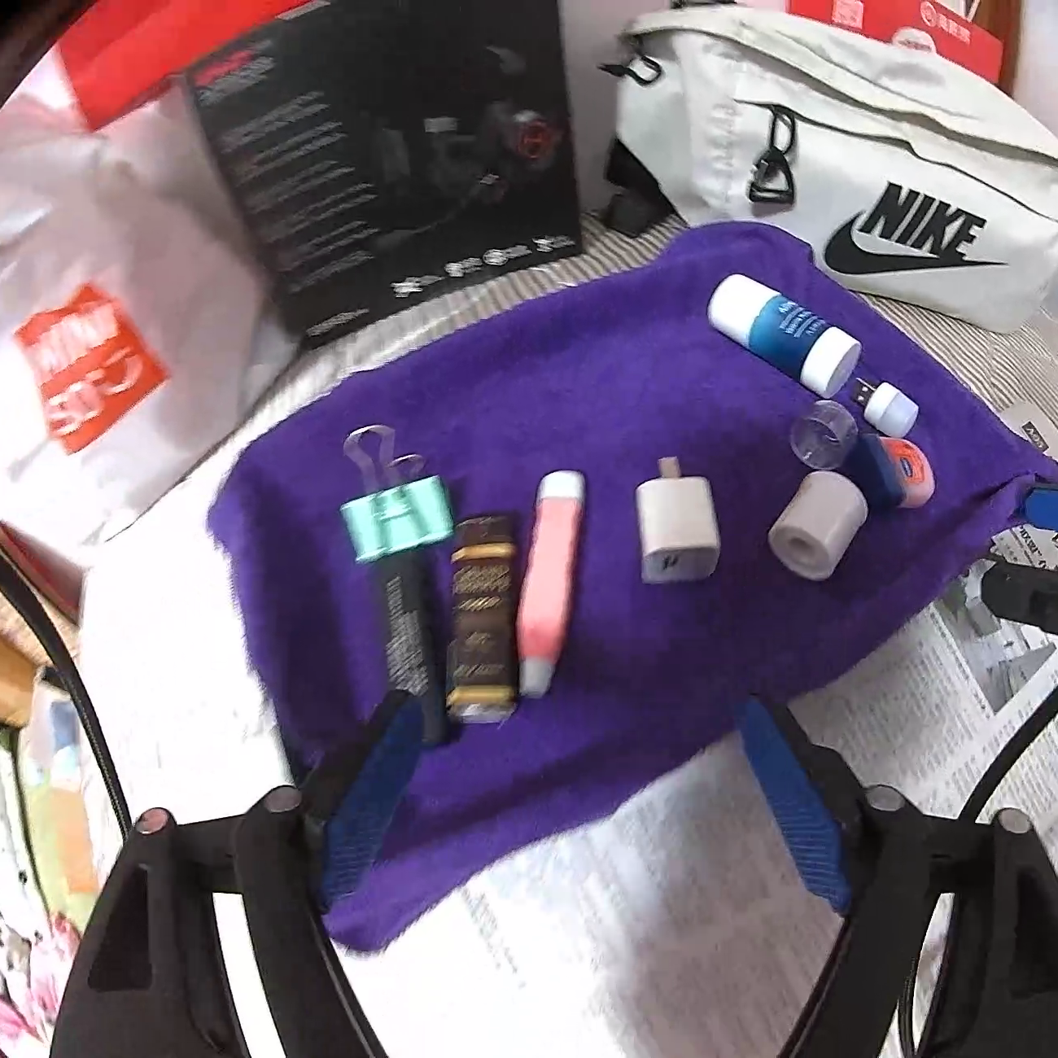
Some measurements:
What width must the gripper clear to close on the pink tube?
Answer: 1.8 centimeters.
Give me the range from the camera to the teal binder clip.
Answer: 19.7 centimeters.
Could you estimate how far the brown bar is from the camera?
Answer: 17.7 centimeters.
How much is the distance from the black stick at column 408, row 644 to the beige charger plug at column 677, row 530?
Answer: 10.4 centimeters.
Would the beige charger plug make it through a 4 centimeters-wide passage?
Answer: Yes.
I want to know how far the purple towel is from the camera.
Answer: 23.6 centimeters.
